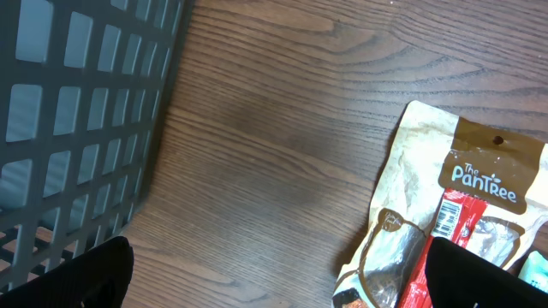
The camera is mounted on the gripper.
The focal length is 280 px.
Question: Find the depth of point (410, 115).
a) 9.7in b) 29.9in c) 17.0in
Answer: a

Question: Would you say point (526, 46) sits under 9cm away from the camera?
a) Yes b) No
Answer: b

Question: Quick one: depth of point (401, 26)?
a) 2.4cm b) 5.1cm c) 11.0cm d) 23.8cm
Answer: d

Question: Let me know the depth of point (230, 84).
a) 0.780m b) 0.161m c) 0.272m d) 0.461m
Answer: c

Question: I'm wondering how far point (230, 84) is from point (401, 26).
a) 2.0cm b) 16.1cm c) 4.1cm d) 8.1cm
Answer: b

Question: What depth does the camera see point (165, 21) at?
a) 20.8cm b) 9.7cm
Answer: a

